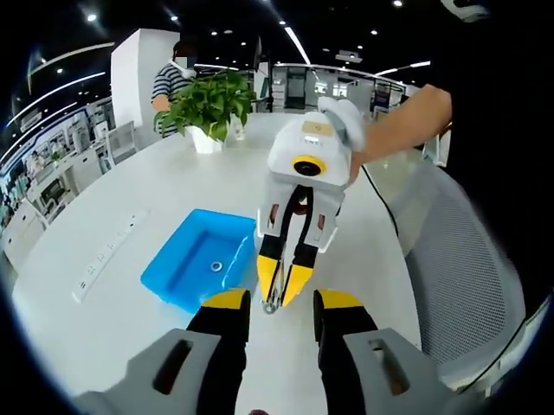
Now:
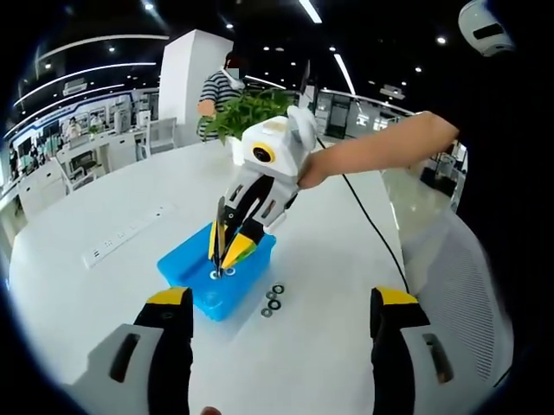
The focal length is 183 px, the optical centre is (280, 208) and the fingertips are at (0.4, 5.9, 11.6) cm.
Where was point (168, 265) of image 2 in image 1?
[152, 277]
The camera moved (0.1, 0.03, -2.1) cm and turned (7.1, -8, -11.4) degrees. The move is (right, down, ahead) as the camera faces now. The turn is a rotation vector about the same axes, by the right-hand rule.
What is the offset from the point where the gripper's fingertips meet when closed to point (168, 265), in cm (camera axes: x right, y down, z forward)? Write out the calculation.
Match in image 1: (152, 277)
Lens distortion: too large to triangulate
Estimated depth ≈ 23.1 cm
Right of the camera ≈ -17.1 cm
Down from the camera ≈ 8.8 cm
Offset = (right, down, depth) - fingertips = (-17.1, 8.8, 23.1) - (0.4, 5.9, 11.6) = (-17.5, 2.9, 11.5) cm
Between the fingers? no
